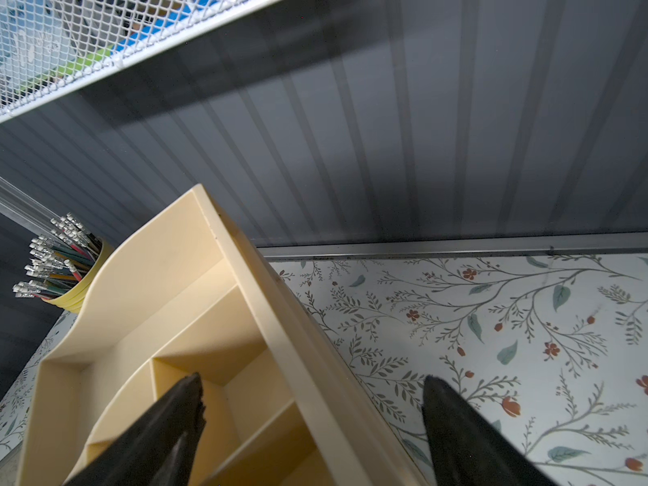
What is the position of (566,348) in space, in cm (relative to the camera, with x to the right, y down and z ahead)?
(24.6, 10.0, 28.5)

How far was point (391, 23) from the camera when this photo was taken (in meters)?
0.23

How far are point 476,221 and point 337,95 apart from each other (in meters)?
0.26

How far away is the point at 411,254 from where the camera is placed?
40.1 cm

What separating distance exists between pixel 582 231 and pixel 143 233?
473mm

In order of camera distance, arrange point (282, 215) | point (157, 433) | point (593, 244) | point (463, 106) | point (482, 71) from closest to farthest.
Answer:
point (157, 433) < point (482, 71) < point (463, 106) < point (593, 244) < point (282, 215)

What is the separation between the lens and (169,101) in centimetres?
33.4

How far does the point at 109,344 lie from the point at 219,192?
0.29 meters

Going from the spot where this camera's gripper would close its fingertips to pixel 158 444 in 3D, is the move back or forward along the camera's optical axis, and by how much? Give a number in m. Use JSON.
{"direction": "back", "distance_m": 0.031}

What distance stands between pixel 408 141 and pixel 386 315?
0.668 feet

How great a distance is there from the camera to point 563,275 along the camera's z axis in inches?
12.61

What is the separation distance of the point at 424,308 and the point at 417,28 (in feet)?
0.92

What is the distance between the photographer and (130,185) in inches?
19.12

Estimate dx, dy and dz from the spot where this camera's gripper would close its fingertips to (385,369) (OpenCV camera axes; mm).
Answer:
(75, 92, 234)

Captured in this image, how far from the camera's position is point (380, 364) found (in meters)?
0.33

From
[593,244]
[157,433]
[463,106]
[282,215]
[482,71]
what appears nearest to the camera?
[157,433]

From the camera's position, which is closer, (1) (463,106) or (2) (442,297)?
(1) (463,106)

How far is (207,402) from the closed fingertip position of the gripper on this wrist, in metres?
0.10

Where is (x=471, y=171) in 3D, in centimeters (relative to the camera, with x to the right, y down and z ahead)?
(17.8, -8.1, 33.4)

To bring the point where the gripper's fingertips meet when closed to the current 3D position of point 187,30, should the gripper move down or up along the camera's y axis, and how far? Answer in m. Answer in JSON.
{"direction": "up", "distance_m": 0.178}

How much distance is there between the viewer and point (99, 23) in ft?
0.61

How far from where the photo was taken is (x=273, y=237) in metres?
0.52

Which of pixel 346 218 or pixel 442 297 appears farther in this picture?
pixel 346 218

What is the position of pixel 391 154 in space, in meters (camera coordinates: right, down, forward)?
(0.082, -0.101, 0.335)

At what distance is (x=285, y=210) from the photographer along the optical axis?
0.46 metres

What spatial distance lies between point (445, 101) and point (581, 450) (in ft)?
1.05

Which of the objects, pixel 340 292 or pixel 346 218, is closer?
pixel 340 292
